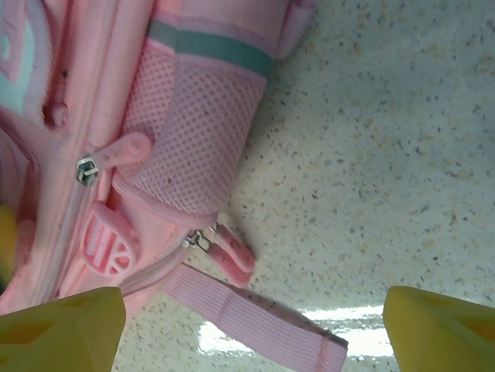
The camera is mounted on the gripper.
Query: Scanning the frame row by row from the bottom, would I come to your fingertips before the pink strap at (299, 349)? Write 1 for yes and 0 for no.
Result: 0.
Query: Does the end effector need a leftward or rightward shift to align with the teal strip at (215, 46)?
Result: I'm going with left.
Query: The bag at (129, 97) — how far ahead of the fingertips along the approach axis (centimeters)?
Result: I'd say 8.4 cm.
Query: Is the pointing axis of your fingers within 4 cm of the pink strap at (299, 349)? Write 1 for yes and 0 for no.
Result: 0
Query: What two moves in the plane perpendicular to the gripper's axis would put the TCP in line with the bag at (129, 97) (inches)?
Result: The alignment correction needed for the bag at (129, 97) in the gripper's own frame is 2.4 in left and 1.9 in up.
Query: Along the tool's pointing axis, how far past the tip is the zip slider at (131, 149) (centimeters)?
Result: Around 7.1 cm to go.
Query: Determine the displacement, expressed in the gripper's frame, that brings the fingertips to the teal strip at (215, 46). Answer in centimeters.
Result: It's 1.5 cm left, 7.0 cm up and 6.5 cm forward in the gripper's frame.
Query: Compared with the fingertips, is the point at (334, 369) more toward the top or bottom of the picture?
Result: The point at (334, 369) is closer to the bottom edge than the fingertips.
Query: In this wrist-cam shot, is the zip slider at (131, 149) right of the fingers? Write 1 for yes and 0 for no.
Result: 0
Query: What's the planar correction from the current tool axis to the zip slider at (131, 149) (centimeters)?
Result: Shift 5.8 cm left and 2.5 cm up.
